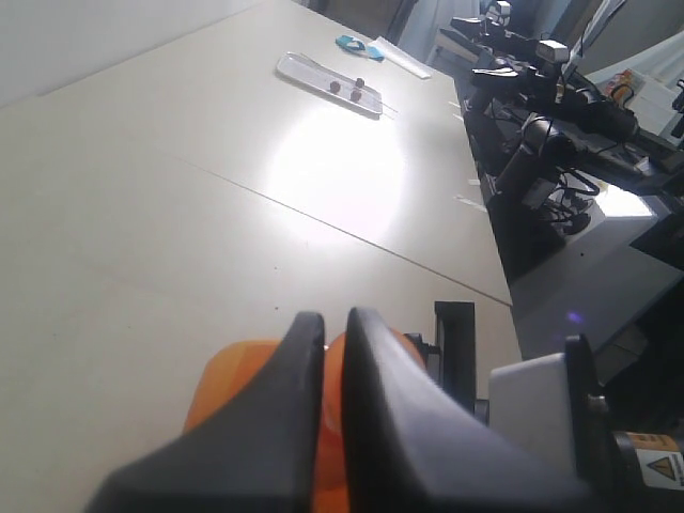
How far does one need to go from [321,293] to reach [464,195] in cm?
59.4

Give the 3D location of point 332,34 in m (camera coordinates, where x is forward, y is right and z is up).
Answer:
(1.891, -0.023, 0.709)

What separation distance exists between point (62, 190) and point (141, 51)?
514mm

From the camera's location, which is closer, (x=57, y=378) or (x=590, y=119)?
(x=57, y=378)

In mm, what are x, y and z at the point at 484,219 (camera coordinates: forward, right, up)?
(1086, 299, 28)

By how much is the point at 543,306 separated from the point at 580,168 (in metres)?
0.53

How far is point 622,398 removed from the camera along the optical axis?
164.5cm

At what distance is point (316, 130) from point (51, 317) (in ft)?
2.35

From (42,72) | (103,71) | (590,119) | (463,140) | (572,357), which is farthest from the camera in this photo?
(463,140)

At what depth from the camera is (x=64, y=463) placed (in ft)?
1.24

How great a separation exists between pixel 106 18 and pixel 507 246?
1.10m

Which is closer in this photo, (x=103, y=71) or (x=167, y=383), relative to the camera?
(x=167, y=383)

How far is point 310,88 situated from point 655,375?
1.32 m

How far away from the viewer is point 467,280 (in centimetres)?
84.5

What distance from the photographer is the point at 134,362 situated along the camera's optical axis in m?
0.47

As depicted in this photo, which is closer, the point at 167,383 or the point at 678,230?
the point at 167,383

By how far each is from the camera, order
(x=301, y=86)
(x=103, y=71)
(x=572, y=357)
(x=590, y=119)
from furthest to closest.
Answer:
1. (x=301, y=86)
2. (x=590, y=119)
3. (x=103, y=71)
4. (x=572, y=357)

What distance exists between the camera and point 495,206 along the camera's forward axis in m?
1.20

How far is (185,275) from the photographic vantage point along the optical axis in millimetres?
582

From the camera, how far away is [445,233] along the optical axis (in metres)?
0.95

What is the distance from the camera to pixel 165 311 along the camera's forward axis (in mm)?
529

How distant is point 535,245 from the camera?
144.1 cm

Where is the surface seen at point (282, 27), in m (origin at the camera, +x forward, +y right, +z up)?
(1.670, -0.178, 0.649)
